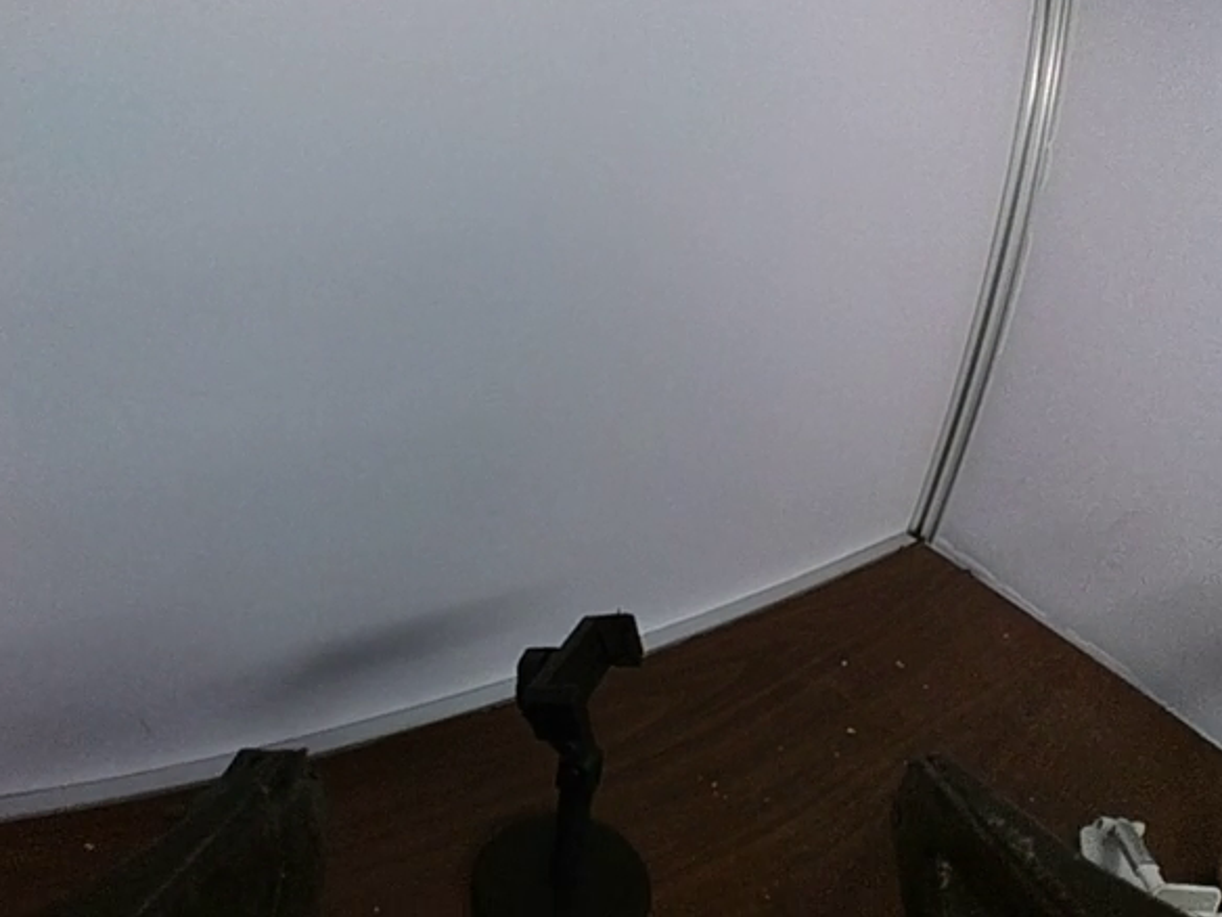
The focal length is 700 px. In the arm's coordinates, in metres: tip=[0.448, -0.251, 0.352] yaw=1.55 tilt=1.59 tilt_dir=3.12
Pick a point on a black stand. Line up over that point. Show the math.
Black stand: at (559, 865)
Where the gripper would land: below the image
Offset right in the image ≈ -0.001 m
Offset up in the image ≈ 0.167 m
Image right, in the arm's axes = (cos(yaw), sin(yaw)) = (cos(1.55), sin(1.55)) = (0.021, 1.000)
Image up, in the arm's axes = (-sin(yaw), cos(yaw)) = (-1.000, 0.021)
Move = offset right × image right + offset up × image up = -0.001 × (0.021, 1.000) + 0.167 × (-1.000, 0.021) = (-0.167, 0.003) m
Target = tip + move = (0.448, -0.251) + (-0.167, 0.003) = (0.281, -0.248) m
Length of the move = √((-0.167)² + 0.003²) = 0.167 m
Lined up before moving (within 0.02 m)? 0.167 ≥ 0.02, so no
